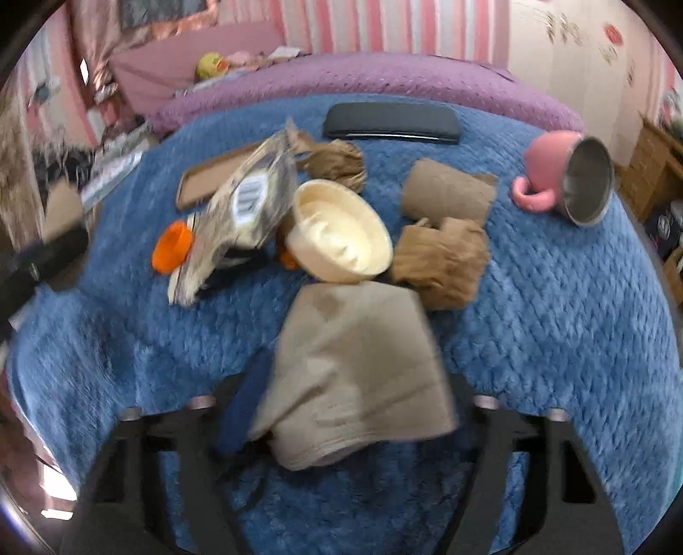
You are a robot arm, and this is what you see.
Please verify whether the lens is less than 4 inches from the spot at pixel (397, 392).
Yep
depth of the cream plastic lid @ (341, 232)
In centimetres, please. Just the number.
14
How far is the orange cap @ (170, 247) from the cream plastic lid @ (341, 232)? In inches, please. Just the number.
5
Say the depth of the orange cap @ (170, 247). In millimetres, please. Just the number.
163
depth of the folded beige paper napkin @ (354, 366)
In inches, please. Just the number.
3
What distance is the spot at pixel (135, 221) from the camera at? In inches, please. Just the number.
8
